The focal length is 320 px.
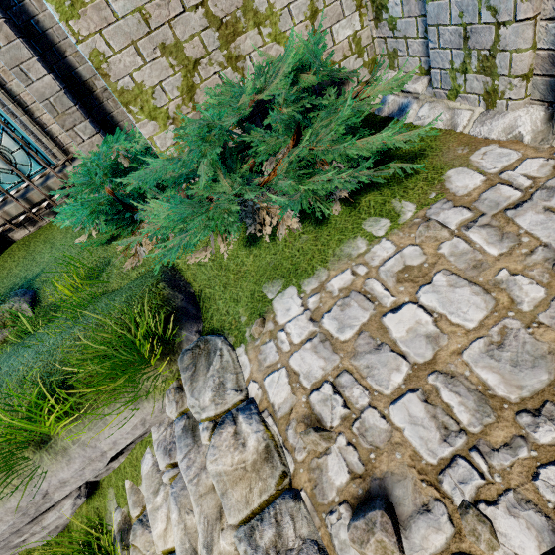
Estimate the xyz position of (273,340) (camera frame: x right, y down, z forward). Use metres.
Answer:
(-0.03, 0.51, 2.65)

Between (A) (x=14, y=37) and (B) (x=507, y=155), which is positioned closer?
(B) (x=507, y=155)

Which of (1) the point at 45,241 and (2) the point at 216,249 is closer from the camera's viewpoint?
(2) the point at 216,249

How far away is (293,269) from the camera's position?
9.86 feet

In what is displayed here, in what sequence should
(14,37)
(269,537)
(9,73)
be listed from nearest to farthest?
(269,537), (14,37), (9,73)

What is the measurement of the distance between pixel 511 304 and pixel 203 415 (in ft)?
7.67

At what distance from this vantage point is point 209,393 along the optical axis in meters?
2.70

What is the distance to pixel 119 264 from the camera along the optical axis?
14.6 ft

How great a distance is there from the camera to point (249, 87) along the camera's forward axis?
283 cm

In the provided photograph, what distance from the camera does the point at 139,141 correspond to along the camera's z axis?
191 inches

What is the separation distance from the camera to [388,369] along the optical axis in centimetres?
206

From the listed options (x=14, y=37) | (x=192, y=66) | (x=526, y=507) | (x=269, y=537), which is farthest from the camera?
(x=14, y=37)

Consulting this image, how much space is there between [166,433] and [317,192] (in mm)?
2628

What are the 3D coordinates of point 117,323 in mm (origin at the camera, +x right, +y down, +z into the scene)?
(-1656, 470, 3375)

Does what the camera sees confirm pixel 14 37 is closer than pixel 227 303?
No

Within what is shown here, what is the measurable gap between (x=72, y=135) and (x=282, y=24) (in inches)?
159

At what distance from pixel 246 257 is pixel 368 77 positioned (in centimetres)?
288

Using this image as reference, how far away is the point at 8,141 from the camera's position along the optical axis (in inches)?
215

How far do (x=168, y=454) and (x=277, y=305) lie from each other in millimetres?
1646

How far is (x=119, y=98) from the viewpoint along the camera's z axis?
3.21m

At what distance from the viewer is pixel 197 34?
3.12m

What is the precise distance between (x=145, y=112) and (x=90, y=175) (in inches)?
54.7

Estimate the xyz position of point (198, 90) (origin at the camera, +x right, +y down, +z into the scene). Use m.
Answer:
(-0.85, -2.04, 3.40)
